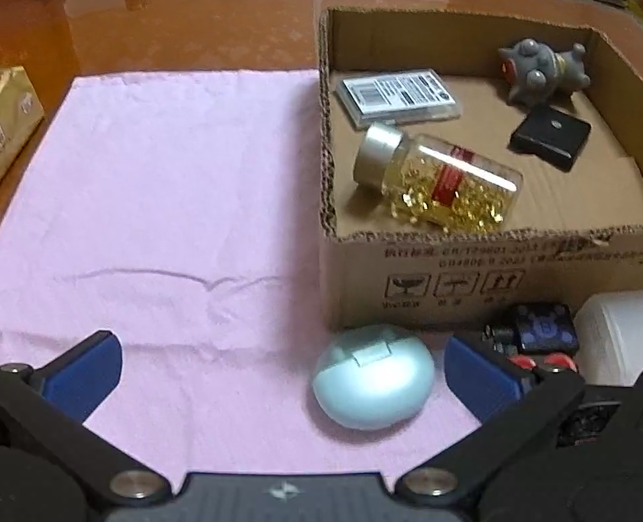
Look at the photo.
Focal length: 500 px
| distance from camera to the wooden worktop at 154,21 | 0.492 m. |
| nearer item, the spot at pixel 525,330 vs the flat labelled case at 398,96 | The spot at pixel 525,330. |
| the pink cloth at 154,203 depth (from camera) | 0.318 m. |
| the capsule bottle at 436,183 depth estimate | 0.263 m. |
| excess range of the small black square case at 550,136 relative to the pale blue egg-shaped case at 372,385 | 0.108 m. |
